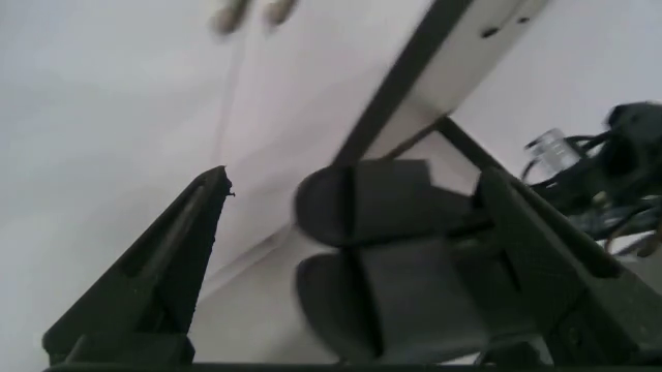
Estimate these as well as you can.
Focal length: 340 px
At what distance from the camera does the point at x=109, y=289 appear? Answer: 2.8 inches.
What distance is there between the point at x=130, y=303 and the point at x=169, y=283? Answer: 0.4 inches.
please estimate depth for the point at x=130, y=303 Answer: 2.7 inches.
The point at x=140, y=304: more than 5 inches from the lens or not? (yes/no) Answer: No.
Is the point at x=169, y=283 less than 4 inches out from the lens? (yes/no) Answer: Yes.
